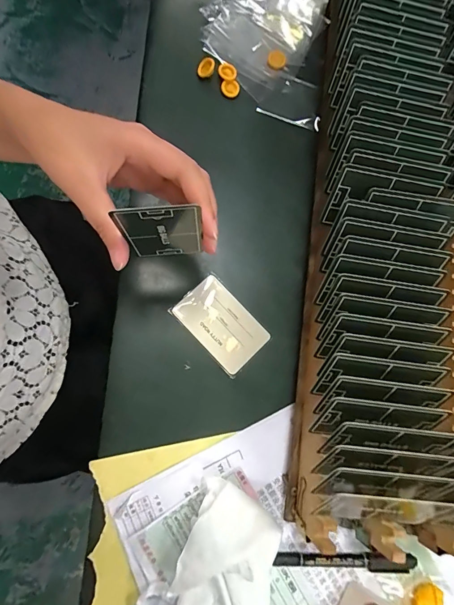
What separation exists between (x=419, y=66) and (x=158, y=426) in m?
0.38

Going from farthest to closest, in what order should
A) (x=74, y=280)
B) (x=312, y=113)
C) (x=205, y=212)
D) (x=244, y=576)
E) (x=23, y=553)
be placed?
(x=23, y=553) > (x=74, y=280) > (x=312, y=113) > (x=244, y=576) > (x=205, y=212)

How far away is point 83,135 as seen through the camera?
0.752 feet

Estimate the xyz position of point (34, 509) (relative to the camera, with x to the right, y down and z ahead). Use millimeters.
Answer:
(-504, 540, 932)

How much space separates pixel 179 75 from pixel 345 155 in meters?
0.23

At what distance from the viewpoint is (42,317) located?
1.302 feet

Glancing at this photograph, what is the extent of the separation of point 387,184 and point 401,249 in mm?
51

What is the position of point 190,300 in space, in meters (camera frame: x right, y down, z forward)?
(-0.034, -0.002, 0.340)

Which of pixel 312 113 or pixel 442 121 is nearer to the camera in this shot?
pixel 442 121

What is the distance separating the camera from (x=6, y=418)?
0.37 meters

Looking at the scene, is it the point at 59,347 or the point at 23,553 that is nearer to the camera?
the point at 59,347

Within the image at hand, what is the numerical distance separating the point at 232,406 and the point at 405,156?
25.3 centimetres

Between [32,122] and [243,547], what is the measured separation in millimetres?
347

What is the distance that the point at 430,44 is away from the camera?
0.30 meters

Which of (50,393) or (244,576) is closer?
(244,576)

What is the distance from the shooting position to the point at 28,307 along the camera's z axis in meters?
0.39

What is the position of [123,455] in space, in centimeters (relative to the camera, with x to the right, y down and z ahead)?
(-9.0, 13.3, 31.0)

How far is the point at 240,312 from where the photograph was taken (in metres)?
0.34

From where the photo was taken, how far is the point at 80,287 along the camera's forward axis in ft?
1.51

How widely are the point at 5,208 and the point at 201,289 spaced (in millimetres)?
277

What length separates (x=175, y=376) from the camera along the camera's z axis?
1.087ft

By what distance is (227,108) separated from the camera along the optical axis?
0.39 metres

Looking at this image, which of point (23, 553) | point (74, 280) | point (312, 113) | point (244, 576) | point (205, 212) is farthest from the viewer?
point (23, 553)
